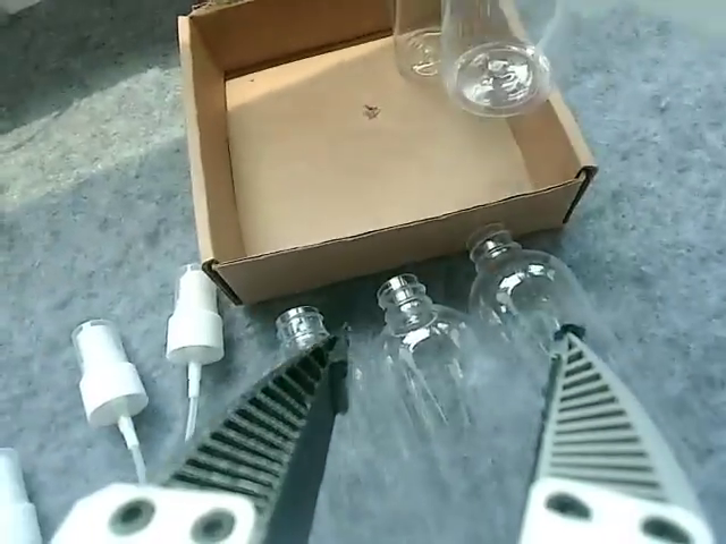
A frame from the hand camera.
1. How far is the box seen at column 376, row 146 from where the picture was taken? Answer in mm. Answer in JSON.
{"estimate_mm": 257}
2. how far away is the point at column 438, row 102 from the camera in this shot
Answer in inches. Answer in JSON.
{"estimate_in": 10.4}
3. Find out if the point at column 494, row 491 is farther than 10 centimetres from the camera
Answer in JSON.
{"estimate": true}
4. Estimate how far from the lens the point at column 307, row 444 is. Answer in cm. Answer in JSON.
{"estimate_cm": 10.5}
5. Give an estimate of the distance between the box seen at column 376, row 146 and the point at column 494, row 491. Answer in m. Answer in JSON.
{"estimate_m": 0.164}
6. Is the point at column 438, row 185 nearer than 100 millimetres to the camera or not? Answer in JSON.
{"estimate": false}
